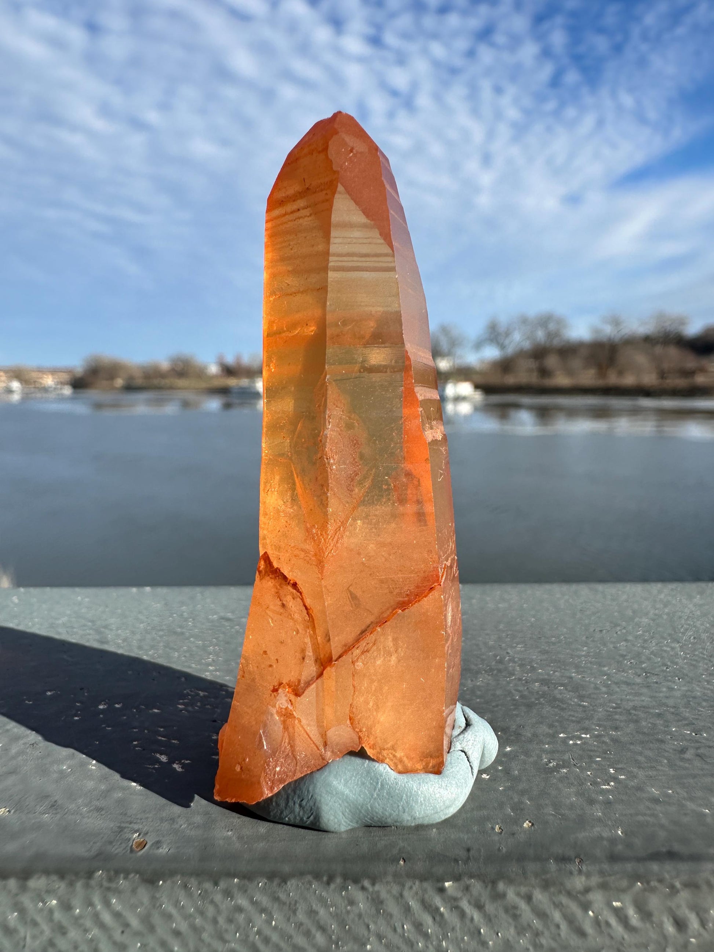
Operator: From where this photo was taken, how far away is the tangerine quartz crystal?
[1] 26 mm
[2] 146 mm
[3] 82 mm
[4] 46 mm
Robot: 3
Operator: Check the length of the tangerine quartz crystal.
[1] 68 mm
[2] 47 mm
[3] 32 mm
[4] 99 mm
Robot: 1
